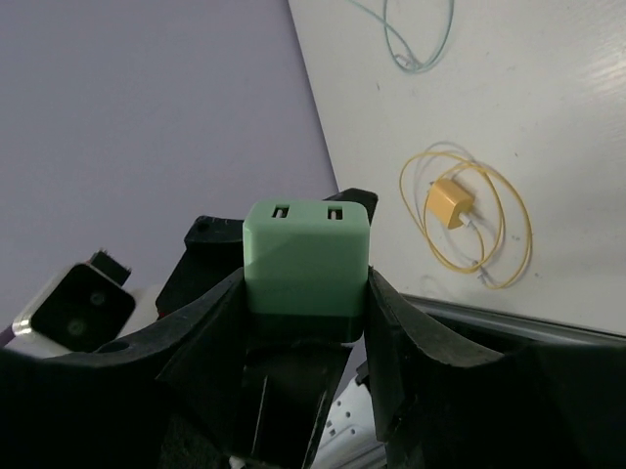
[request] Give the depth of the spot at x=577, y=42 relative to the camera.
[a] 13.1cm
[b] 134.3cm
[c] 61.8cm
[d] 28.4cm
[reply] d
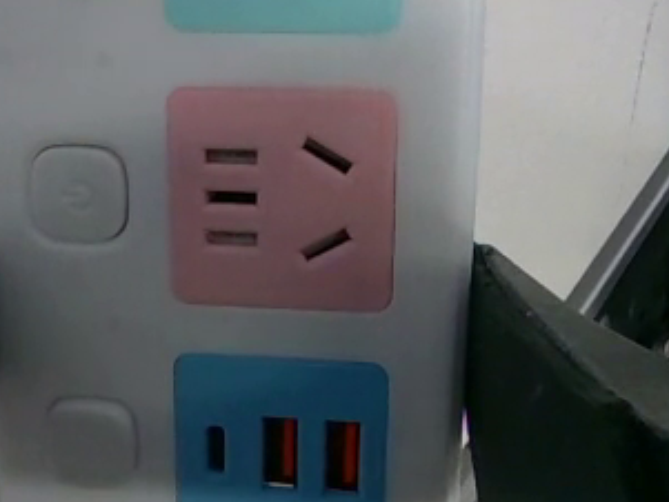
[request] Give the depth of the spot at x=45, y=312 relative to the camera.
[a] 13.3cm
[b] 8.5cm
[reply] a
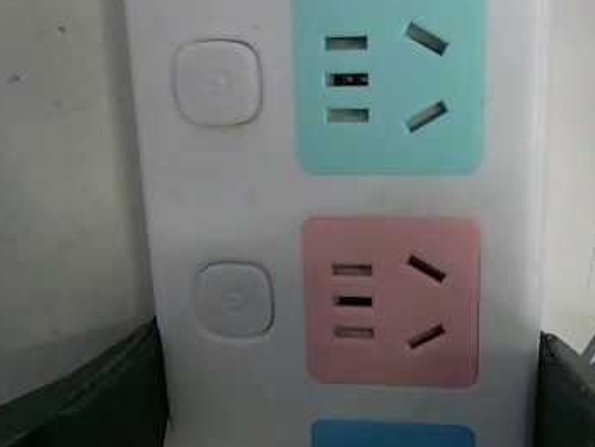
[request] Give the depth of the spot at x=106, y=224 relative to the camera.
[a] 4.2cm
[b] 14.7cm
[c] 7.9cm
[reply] b
